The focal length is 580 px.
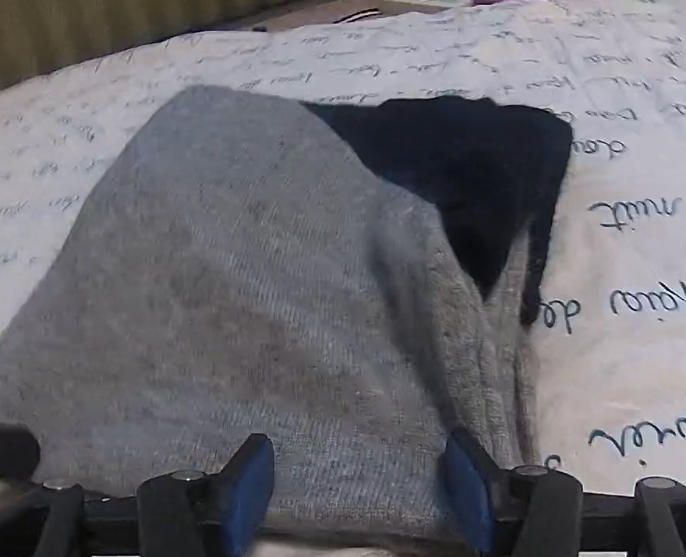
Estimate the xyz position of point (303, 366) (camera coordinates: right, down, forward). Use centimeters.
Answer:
(-1.2, 2.6, 17.3)

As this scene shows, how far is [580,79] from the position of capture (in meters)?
0.405

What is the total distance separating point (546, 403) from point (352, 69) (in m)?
0.395

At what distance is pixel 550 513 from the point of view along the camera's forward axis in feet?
0.258

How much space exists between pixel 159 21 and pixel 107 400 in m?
1.041

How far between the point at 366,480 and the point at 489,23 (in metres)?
0.542

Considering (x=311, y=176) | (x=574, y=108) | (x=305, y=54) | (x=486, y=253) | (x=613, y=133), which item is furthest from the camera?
(x=305, y=54)

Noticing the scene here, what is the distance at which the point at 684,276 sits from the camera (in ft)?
0.673

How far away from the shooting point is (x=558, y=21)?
544mm

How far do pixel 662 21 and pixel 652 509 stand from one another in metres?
0.624

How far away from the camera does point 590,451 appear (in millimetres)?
155

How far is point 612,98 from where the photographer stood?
0.364 meters

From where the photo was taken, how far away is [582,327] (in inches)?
7.74

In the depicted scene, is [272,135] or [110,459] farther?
[272,135]

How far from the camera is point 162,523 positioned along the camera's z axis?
3.04 inches

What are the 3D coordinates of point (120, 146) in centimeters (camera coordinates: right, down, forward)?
(-18.2, -11.0, 44.8)

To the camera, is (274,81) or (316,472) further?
(274,81)

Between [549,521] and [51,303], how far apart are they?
201mm

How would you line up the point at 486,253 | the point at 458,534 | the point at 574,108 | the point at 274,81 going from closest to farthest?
the point at 458,534
the point at 486,253
the point at 574,108
the point at 274,81

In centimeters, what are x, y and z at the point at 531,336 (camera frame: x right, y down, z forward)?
(6.5, 2.0, 19.6)

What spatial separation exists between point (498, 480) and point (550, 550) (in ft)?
0.096

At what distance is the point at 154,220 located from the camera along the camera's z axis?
22.3cm

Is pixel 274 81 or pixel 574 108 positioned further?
pixel 274 81
